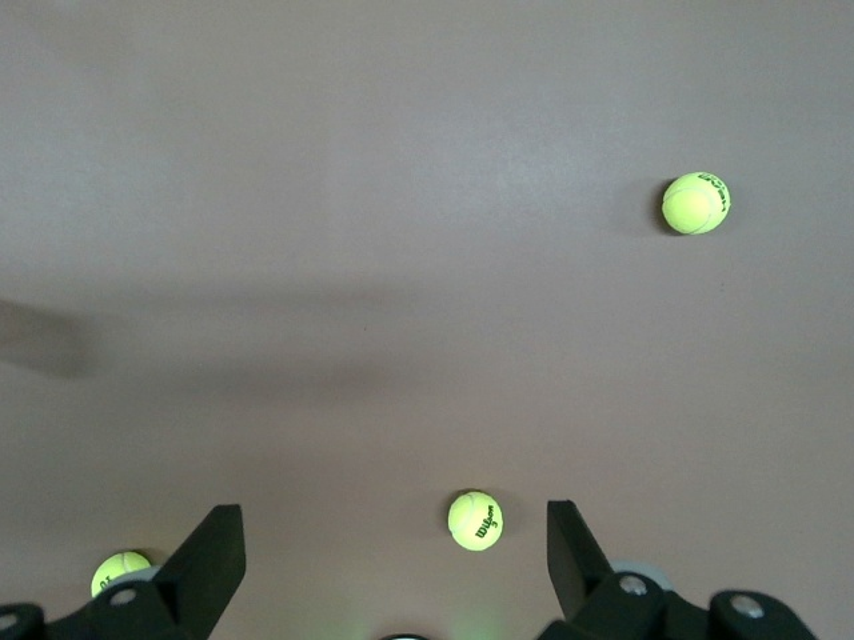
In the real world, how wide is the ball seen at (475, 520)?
6.8 centimetres

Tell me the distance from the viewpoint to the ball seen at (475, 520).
61.8 centimetres

